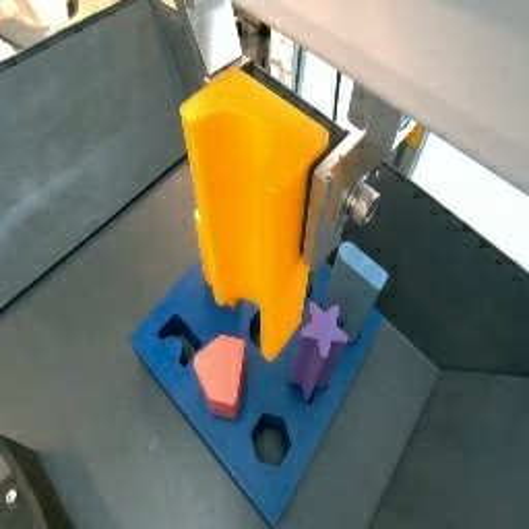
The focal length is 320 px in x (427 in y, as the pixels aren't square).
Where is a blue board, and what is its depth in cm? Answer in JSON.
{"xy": [191, 308], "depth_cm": 41.2}
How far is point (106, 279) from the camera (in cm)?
48.2
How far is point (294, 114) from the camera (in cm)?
11.9
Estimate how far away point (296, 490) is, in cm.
37.3
